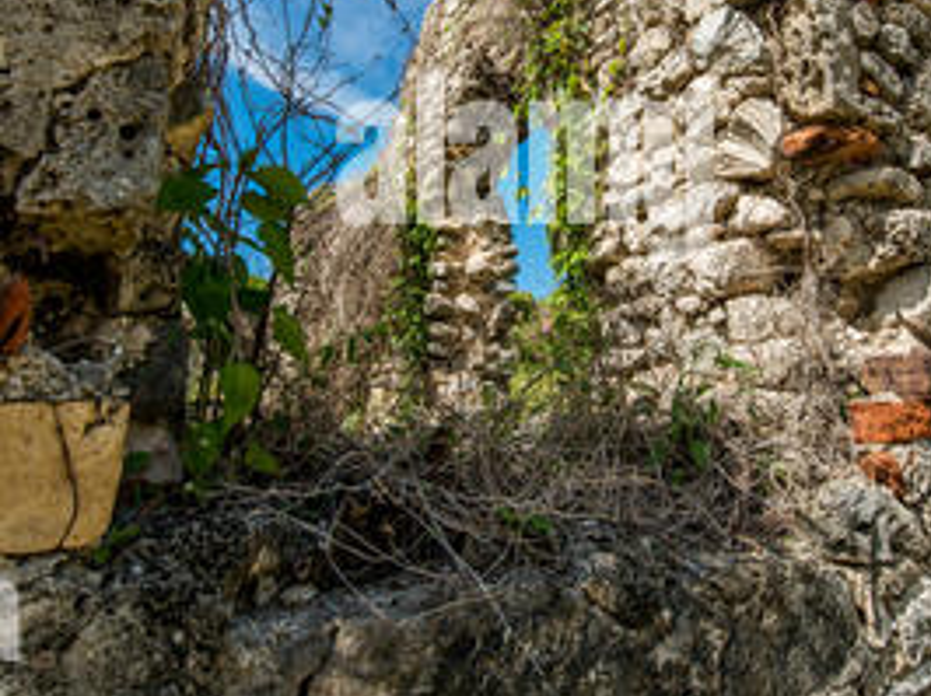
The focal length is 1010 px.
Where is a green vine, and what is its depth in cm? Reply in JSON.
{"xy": [561, 201], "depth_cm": 253.4}
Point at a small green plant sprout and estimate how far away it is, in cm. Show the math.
Position in the image: (232, 306)
Edge pixels: (215, 480), (243, 155)
Apparent span = √((243 - 215)² + (480 - 155)²) = 326 px
Physical span ≈ 37.7 cm
Distance = focal length × physical span / apparent span = 1010 × 37.7 / 326 = 116.8 cm
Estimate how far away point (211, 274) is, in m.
1.170
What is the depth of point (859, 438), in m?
1.744
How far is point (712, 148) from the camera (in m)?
2.043
